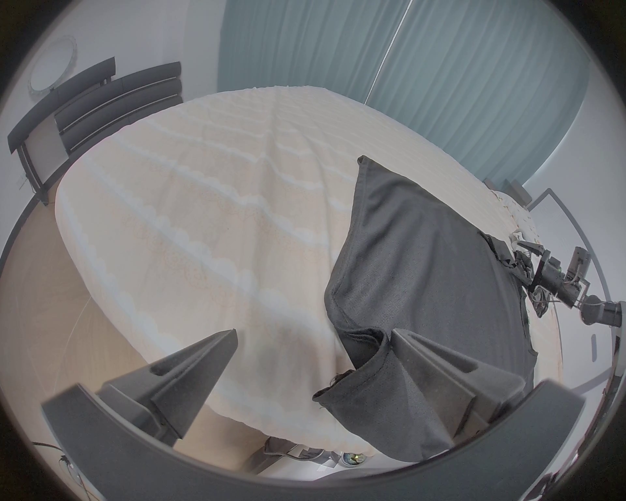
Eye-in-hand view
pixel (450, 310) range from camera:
6.7 in
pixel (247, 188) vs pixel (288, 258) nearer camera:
pixel (288, 258)
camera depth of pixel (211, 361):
2.6 in
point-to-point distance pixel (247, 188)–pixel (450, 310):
11.6 in
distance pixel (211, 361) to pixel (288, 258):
4.2 in
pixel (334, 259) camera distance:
6.6 in
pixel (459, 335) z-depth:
6.1 in
